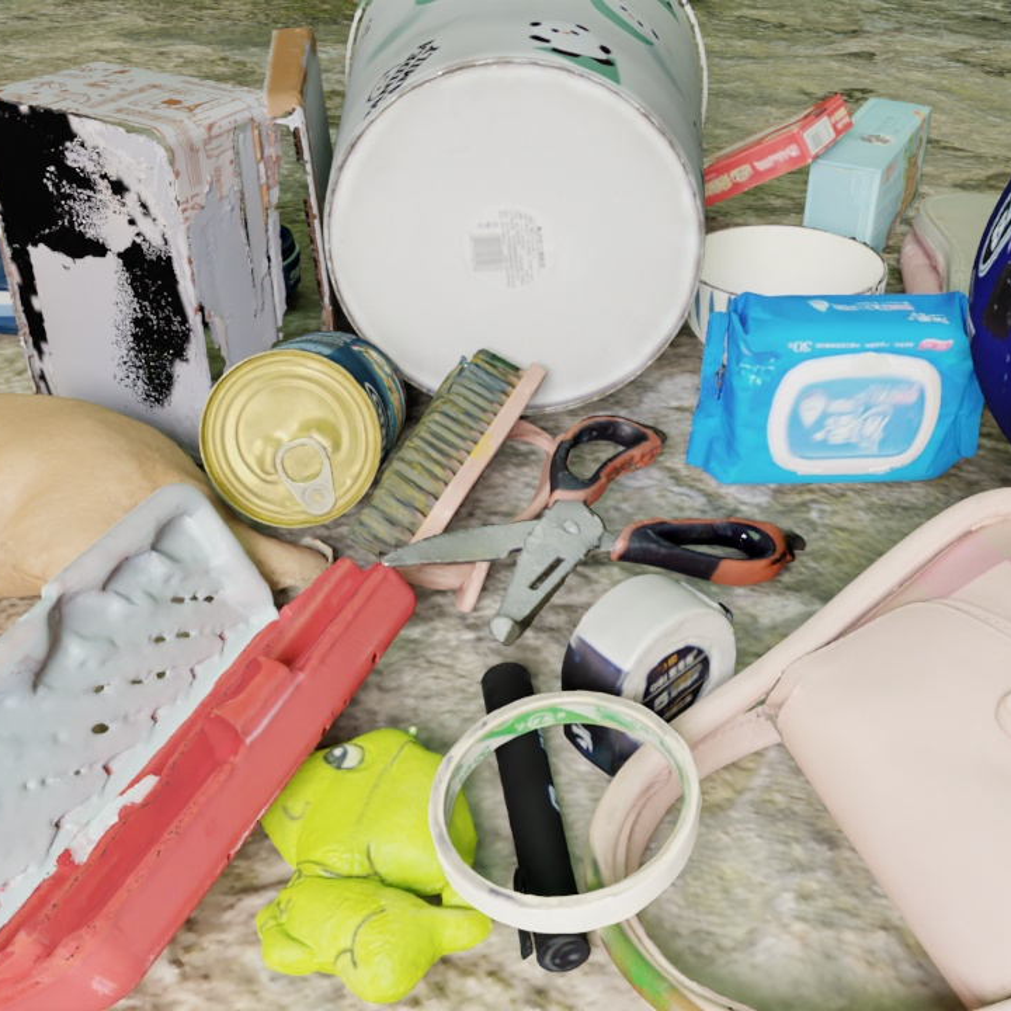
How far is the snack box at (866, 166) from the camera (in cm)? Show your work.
Opposite edges: (891, 100), (842, 236)
Physical size ≈ 10.4 cm
Apparent size = sqrt((891 - 842)^2 + (236 - 100)^2) = 145 px
Focal length ≈ 1290 px
Depth = focal length * physical size / apparent size = 1290 * 10.4 / 145 = 92.5 cm
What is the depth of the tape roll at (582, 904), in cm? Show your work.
Opposite edges: (427, 812), (700, 812)
Physical size ≈ 8.6 cm
Apparent size = 700 - 427 = 273 px
Depth = focal length * physical size / apparent size = 1290 * 8.6 / 273 = 40.6 cm
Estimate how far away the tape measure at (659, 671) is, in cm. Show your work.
Opposite edges: (566, 737), (725, 605)
Physical size ≈ 7.7 cm
Apparent size = sqrt((725 - 566)^2 + (737 - 605)^2) = 207 px
Depth = focal length * physical size / apparent size = 1290 * 7.7 / 207 = 48.0 cm
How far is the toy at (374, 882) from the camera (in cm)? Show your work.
Opposite edges: (377, 729), (376, 1003)
Physical size ≈ 9.0 cm
Apparent size = sqrt((377 - 376)^2 + (1003 - 729)^2) = 274 px
Depth = focal length * physical size / apparent size = 1290 * 9.0 / 274 = 42.4 cm
